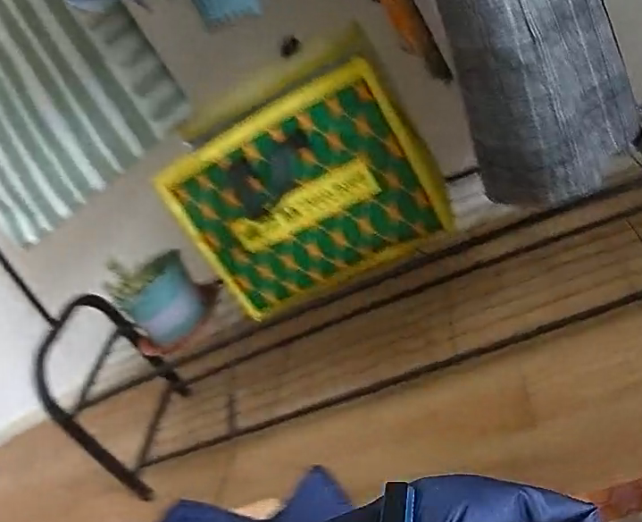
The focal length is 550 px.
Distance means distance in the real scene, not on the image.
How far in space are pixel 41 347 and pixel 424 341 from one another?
72.7 cm

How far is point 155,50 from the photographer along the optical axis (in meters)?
0.727

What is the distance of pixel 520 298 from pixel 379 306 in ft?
0.956

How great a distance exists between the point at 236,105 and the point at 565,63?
45.5 cm

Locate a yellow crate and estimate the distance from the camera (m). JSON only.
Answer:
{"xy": [304, 201], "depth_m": 0.709}

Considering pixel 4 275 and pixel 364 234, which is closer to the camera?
pixel 364 234

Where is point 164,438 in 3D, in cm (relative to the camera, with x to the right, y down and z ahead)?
(-36.4, 38.0, 115.7)

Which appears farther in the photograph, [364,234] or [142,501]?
[142,501]

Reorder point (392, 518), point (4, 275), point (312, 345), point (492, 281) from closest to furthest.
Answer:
point (392, 518), point (492, 281), point (312, 345), point (4, 275)

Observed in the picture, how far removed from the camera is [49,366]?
1.626m

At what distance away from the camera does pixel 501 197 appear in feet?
1.817

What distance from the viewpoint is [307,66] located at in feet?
2.374

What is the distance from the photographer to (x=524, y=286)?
902mm

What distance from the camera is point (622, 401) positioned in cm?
63.0

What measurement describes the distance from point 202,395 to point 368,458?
1.717 feet

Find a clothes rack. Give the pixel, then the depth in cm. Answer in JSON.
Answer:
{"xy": [510, 264], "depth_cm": 96.5}

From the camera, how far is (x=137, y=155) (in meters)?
0.788

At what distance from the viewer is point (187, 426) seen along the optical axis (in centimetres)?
113.9

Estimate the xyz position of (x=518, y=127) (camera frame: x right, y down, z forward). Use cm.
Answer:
(17.7, -12.9, 47.7)
